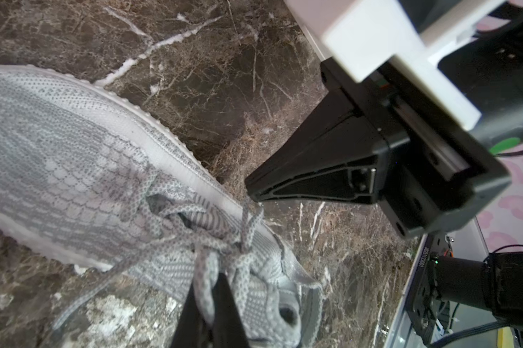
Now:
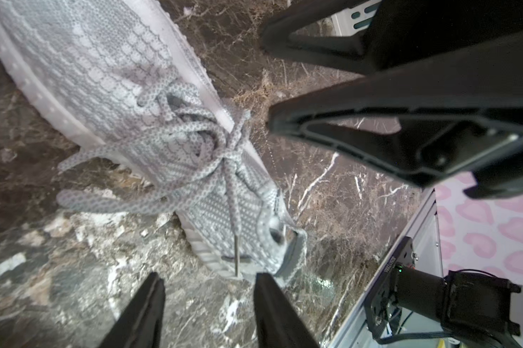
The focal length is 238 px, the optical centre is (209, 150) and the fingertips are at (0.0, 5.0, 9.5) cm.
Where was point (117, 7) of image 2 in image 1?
[84, 126]
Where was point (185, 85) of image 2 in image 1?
[166, 182]
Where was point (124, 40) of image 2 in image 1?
[98, 154]
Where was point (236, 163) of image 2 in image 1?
[236, 262]
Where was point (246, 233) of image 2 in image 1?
[257, 320]
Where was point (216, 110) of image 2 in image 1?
[203, 187]
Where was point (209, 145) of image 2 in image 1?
[202, 235]
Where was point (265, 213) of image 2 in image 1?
[272, 298]
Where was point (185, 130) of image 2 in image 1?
[175, 233]
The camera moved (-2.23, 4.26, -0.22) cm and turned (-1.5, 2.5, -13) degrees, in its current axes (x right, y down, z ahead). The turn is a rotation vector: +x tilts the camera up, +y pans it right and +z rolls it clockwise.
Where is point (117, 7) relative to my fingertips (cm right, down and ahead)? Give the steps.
Same point in image 1: (84, 126)
Lens distortion: small, but non-square pixels can throw off triangulation
Depth by eye: about 12.9 cm
Right of the camera: about -5.0 cm
Down from the camera: about -7.3 cm
Offset = (right, down, depth) - fingertips = (-5.0, -7.3, 12.9) - (0.0, 5.0, 9.5) = (-5.0, -12.3, 3.4) cm
Between the fingers? no
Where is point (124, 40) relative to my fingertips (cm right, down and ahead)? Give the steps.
Same point in image 1: (98, 154)
Lens distortion: small, but non-square pixels can throw off triangulation
Depth by eye: about 13.1 cm
Right of the camera: about -4.7 cm
Down from the camera: about -5.7 cm
Offset = (right, down, depth) - fingertips = (-4.7, -5.7, 13.1) - (0.0, 5.0, 9.5) = (-4.7, -10.7, 3.6) cm
Between the fingers? no
